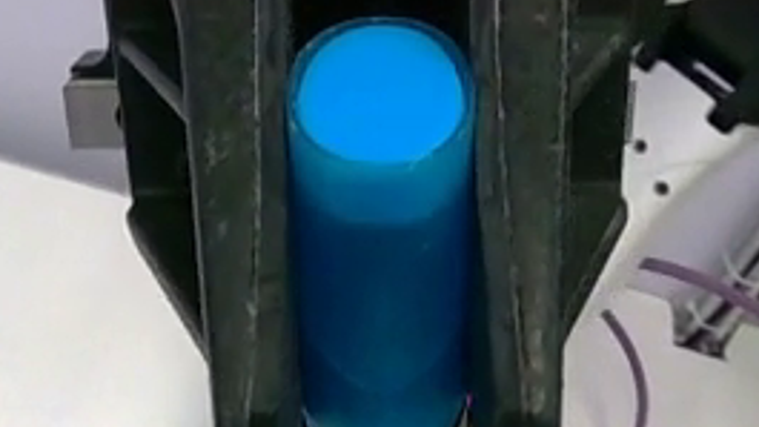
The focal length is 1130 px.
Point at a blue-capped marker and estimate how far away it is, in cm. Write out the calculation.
Pixel: (385, 245)
Edges: (293, 247), (474, 247)
Span in pixels = 474 - 293 = 181 px
Real span ≈ 1.5 cm
Distance = focal length · real span / span in pixels = 1130 · 1.5 / 181 = 9.4 cm
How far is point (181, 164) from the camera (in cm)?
15.0
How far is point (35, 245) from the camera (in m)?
0.765
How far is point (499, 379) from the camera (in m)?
0.089
